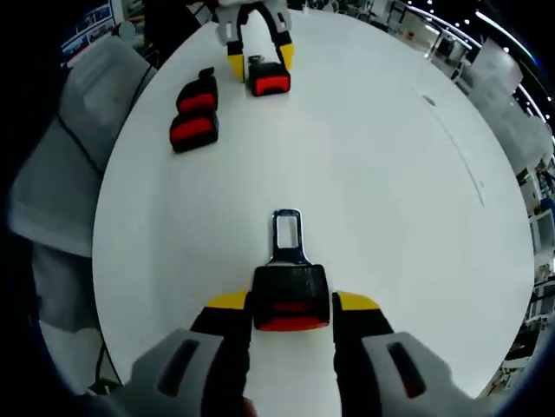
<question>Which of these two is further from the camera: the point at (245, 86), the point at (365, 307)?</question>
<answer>point at (245, 86)</answer>
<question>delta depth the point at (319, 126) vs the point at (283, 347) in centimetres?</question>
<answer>7.3</answer>
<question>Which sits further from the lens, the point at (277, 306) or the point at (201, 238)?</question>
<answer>point at (201, 238)</answer>
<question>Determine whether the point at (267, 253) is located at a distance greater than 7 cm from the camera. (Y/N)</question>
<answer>Y.</answer>
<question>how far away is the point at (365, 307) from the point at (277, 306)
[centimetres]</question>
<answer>5.2</answer>
